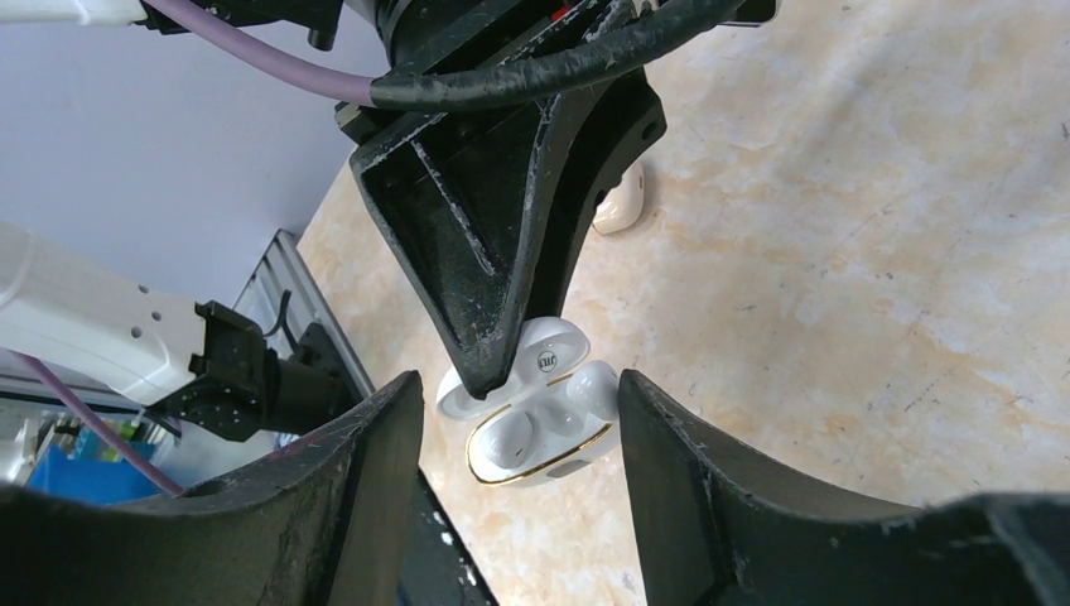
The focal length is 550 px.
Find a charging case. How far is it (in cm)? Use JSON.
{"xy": [555, 346], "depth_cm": 16.1}
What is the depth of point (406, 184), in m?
0.176
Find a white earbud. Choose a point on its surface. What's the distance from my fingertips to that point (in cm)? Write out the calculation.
Where the fingertips would meet: at (520, 382), depth ≈ 14.9 cm
White earbud: at (592, 384), depth ≈ 15.7 cm
Ahead = object depth − fingertip depth = 15.7 − 14.9 = 0.8 cm
Right of the fingertips ≈ 2.0 cm
Down from the fingertips ≈ 0.2 cm
Distance = √(ahead² + right² + down²) = √(0.8² + 2.0² + 0.2²) = 2.2 cm
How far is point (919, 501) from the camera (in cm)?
21.9
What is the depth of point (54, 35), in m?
0.503
